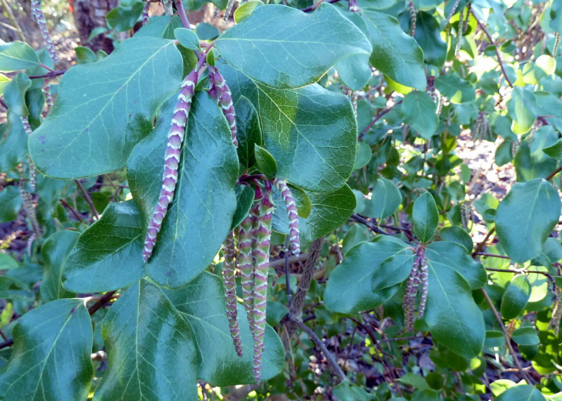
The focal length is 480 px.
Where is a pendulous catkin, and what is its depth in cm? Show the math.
Location: (171, 160)
Edges: (147, 260), (197, 65)
Apparent span = sqrt((197 - 147)^2 + (260 - 65)^2) = 201 px
Real span ≈ 7.5 cm
Depth = focal length * real span / apparent span = 480 * 7.5 / 201 = 17.9 cm
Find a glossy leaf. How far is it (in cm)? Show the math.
Location: (191, 195)
Edges: (179, 286), (198, 93)
Apparent span = sqrt((198 - 179)^2 + (286 - 93)^2) = 194 px
Real span ≈ 7.4 cm
Depth = focal length * real span / apparent span = 480 * 7.4 / 194 = 18.3 cm
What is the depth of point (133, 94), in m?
0.195
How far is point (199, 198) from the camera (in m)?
0.182
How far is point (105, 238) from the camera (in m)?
0.210
